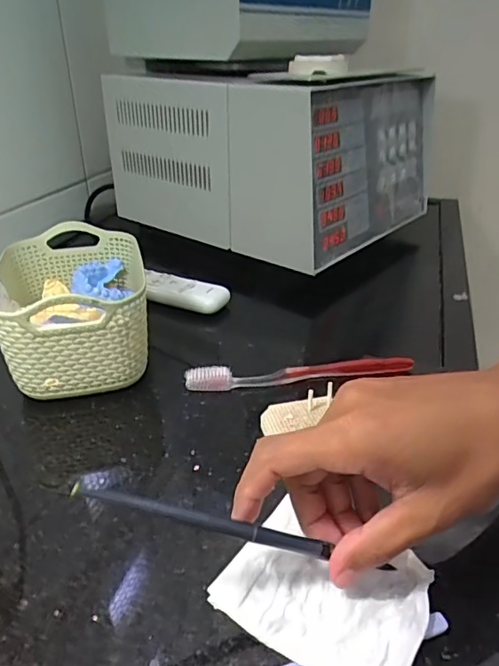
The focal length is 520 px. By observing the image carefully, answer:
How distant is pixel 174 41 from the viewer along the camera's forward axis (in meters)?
0.690

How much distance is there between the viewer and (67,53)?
0.776 meters

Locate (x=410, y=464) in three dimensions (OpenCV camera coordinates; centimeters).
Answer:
(7.0, 5.7, 22.5)

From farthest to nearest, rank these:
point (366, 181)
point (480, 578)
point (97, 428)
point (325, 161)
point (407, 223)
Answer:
point (407, 223), point (366, 181), point (325, 161), point (97, 428), point (480, 578)

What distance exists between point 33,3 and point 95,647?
0.862 meters

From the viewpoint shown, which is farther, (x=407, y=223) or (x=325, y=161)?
(x=407, y=223)

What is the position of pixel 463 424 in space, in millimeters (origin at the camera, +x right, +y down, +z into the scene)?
(92, 39, 224)

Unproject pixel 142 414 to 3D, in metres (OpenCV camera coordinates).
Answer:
(-0.081, 0.061, 0.392)

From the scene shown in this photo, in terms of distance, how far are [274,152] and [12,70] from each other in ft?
1.760

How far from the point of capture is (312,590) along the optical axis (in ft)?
0.862

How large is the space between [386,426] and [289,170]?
1.716 ft

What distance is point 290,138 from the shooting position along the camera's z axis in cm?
61.2

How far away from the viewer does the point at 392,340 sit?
3.228 ft

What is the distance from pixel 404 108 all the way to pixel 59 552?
2.266 feet

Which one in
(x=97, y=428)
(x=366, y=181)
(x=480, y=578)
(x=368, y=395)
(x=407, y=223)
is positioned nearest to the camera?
(x=368, y=395)

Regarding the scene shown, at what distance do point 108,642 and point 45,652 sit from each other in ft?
0.094

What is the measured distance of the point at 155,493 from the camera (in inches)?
12.79

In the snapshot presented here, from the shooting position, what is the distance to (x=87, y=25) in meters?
0.724

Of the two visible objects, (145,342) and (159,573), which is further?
(145,342)

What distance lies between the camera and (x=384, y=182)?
2.307ft

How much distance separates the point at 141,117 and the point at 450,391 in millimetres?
578

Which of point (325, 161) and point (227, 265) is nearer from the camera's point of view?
point (325, 161)

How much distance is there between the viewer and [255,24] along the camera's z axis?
0.552 m
